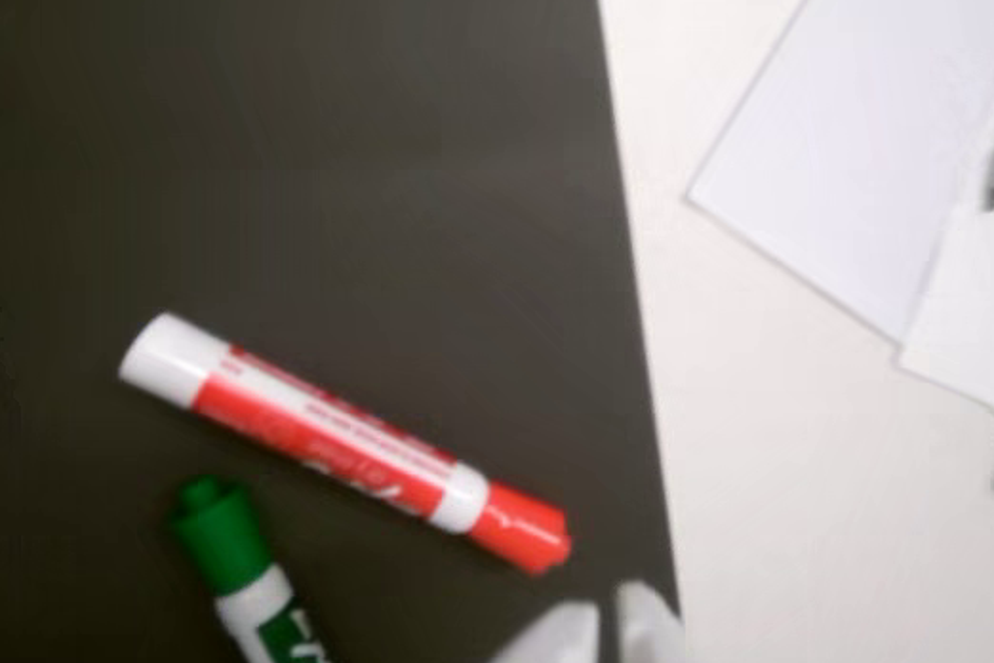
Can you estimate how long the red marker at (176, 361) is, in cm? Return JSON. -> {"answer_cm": 12.6}
